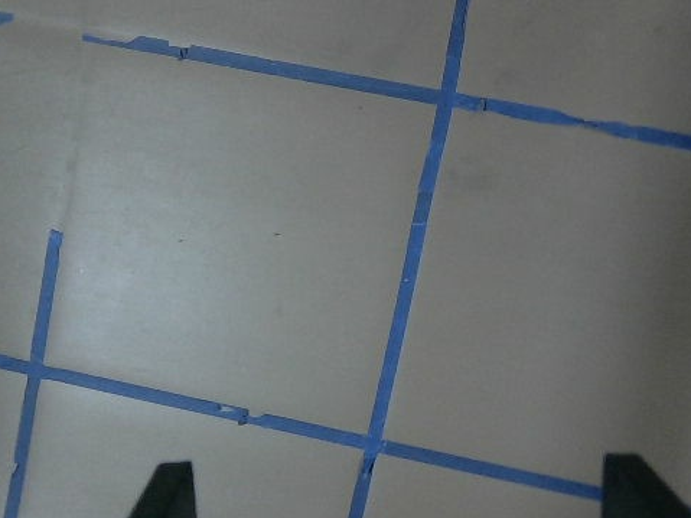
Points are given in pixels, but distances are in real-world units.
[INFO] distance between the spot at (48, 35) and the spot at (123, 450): 11.6 in
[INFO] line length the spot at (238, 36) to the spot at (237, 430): 10.6 in
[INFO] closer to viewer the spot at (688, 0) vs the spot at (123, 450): the spot at (688, 0)
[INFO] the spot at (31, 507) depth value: 19.4 in
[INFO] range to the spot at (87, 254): 18.4 in
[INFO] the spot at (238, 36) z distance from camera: 17.4 in
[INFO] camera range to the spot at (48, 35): 17.8 in
